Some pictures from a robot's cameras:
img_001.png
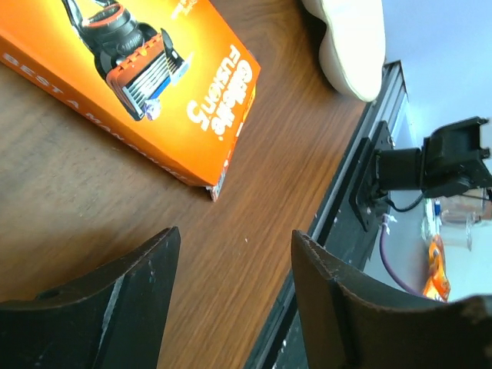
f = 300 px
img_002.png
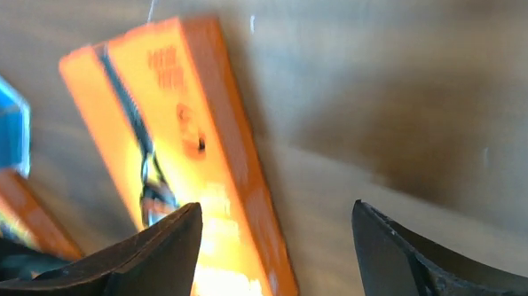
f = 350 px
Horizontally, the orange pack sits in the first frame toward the left.
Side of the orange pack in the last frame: left.
